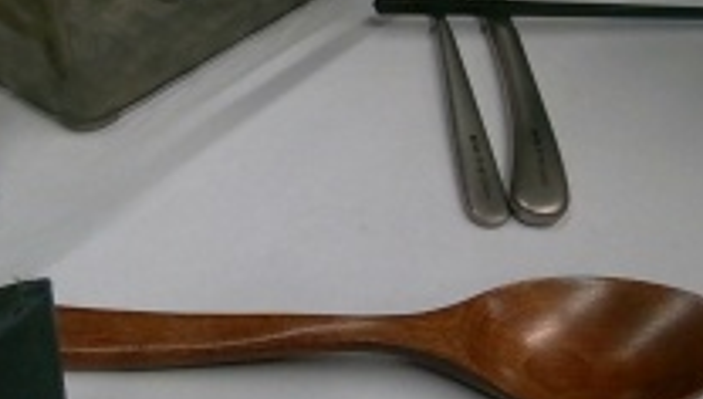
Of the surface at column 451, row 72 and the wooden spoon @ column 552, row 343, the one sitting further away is the surface at column 451, row 72.
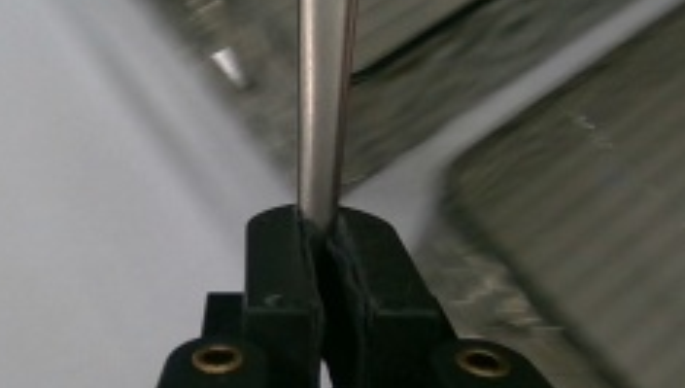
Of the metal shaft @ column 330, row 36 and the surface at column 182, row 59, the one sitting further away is the surface at column 182, row 59.
